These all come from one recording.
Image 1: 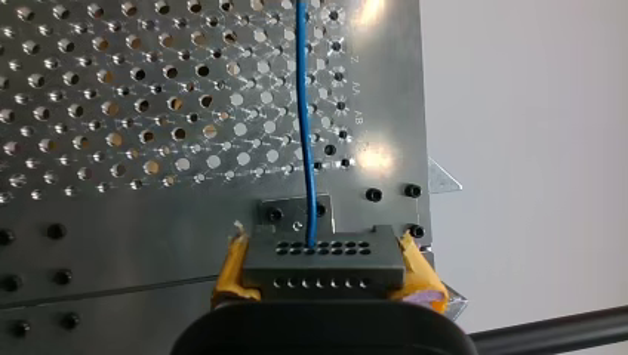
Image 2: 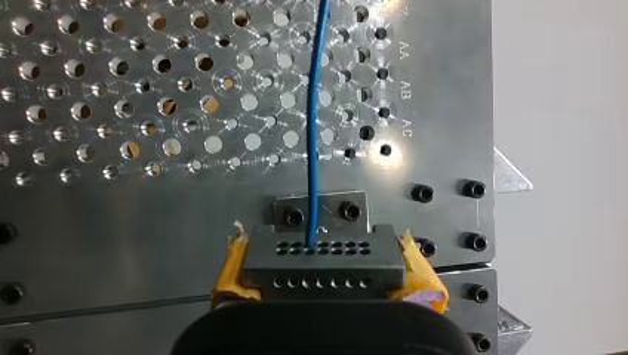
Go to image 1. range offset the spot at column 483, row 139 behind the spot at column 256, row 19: 6.0 cm
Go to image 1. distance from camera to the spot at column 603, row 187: 38.7 cm
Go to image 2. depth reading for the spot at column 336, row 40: 22.8 cm
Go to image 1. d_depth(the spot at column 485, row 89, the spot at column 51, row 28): 7.0 cm
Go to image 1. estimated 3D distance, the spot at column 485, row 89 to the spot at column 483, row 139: 3.9 cm
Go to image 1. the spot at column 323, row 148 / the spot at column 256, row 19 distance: 9.6 cm
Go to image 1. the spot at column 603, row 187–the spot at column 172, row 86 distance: 36.1 cm
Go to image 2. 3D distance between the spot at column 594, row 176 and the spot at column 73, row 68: 31.0 cm
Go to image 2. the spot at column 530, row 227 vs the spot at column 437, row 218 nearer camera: The spot at column 437, row 218
